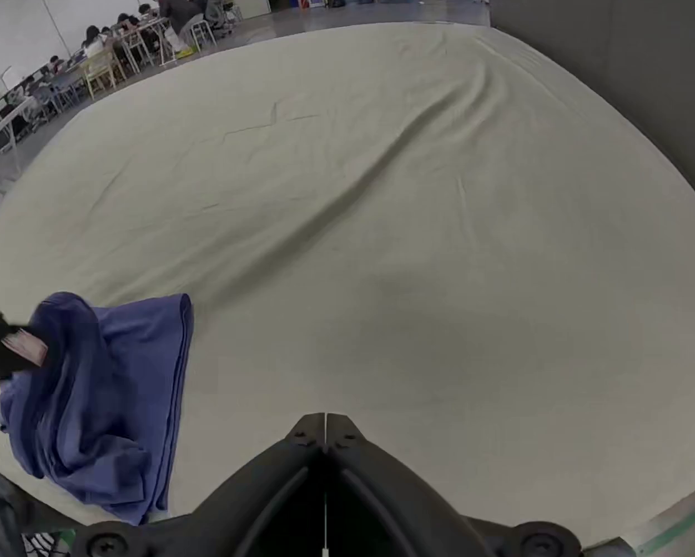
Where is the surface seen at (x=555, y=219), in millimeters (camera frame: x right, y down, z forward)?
(244, -70, 317)

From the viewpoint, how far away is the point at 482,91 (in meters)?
0.52

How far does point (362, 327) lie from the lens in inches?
10.59

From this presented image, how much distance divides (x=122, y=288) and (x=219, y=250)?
0.456 feet

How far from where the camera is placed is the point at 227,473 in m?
0.21

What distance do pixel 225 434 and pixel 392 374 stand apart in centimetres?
14.5

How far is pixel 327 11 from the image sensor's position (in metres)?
4.27

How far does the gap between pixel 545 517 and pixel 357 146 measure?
47.2 centimetres

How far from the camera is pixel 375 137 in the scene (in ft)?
1.44

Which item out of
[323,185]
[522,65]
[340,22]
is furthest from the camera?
[340,22]

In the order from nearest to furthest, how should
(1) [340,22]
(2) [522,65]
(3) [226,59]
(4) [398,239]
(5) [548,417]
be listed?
(5) [548,417] → (4) [398,239] → (2) [522,65] → (3) [226,59] → (1) [340,22]

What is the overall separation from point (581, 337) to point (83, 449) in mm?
445

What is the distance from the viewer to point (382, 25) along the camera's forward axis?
95.3cm

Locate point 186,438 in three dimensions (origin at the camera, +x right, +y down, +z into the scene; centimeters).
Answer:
(-13.6, 13.7, 22.3)

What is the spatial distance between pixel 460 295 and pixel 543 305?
0.08 metres

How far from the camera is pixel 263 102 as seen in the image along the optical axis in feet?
1.88

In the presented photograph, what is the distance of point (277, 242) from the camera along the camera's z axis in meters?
0.33

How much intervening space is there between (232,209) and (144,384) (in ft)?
0.77

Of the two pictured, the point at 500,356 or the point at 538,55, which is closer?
the point at 500,356

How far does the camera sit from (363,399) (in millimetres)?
234

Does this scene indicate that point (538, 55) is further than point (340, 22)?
No

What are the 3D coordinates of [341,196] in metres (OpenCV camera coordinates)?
(-0.007, -0.097, 0.366)

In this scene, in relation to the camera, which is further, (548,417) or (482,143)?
(482,143)
